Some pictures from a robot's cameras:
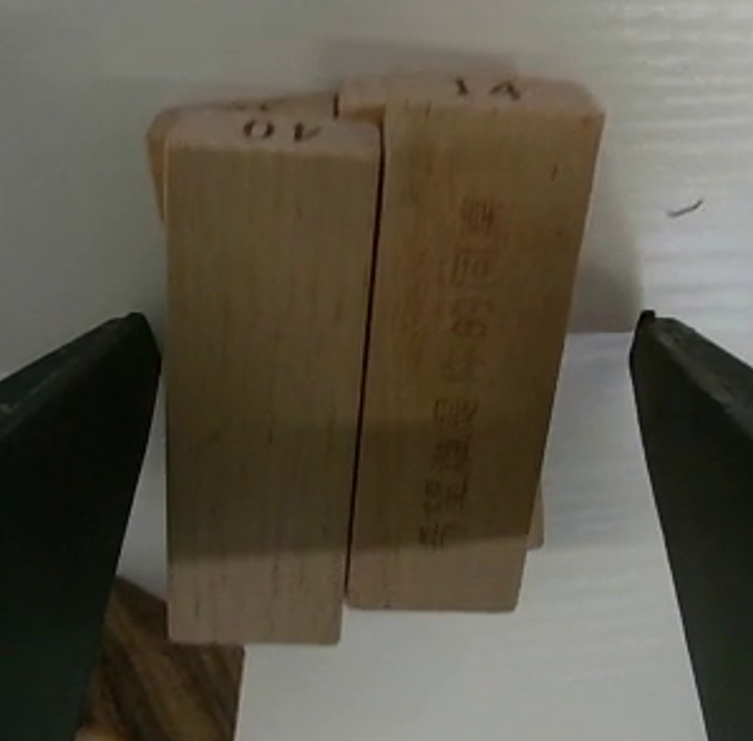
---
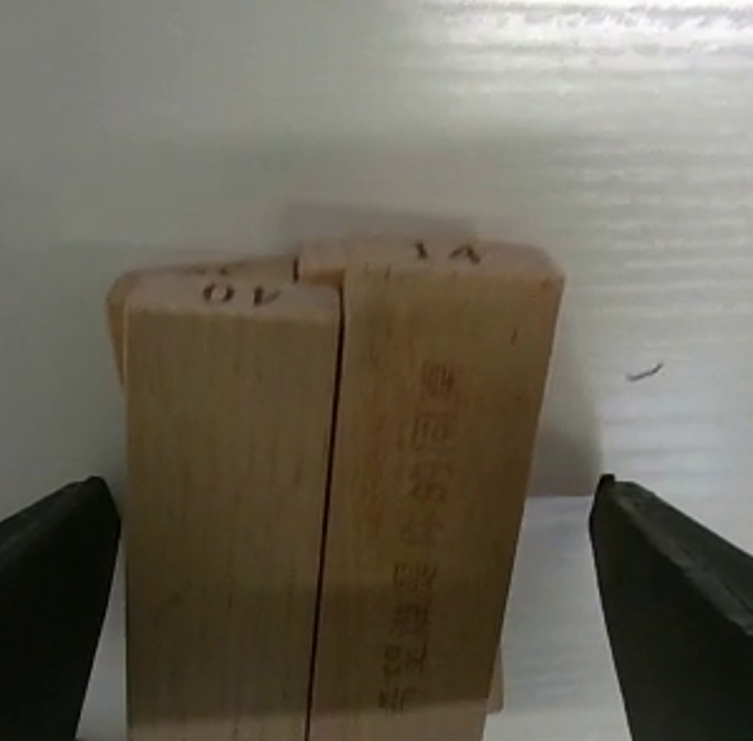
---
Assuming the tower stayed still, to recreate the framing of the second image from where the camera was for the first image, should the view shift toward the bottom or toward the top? Toward the top.
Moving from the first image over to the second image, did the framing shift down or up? Up.
